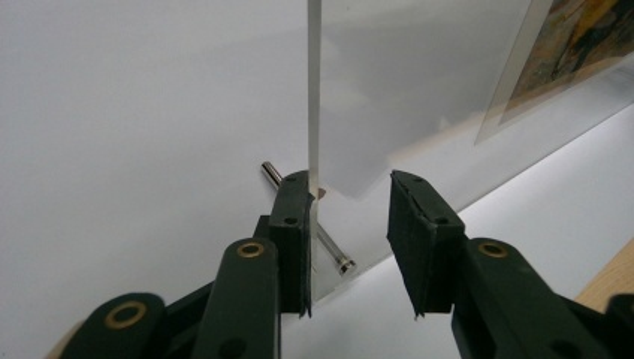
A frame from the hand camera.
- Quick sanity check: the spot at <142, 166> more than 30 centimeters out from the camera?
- no
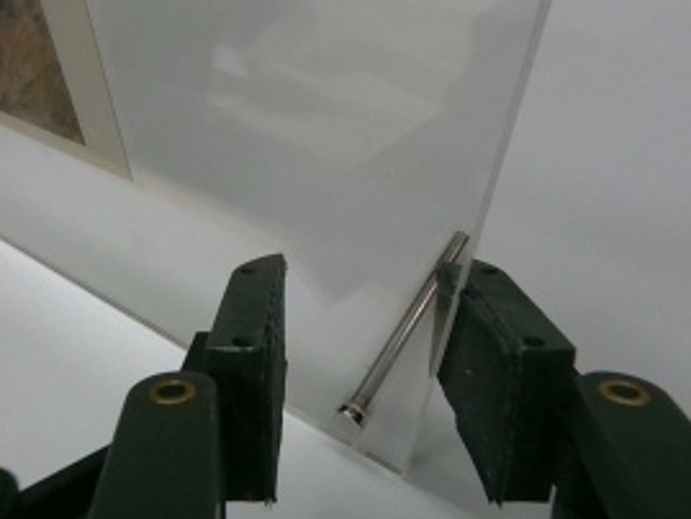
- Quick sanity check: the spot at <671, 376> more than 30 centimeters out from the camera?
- no
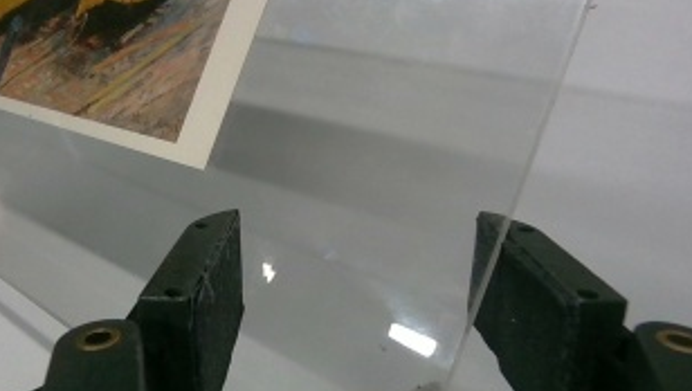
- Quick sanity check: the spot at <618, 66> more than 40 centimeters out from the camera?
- no
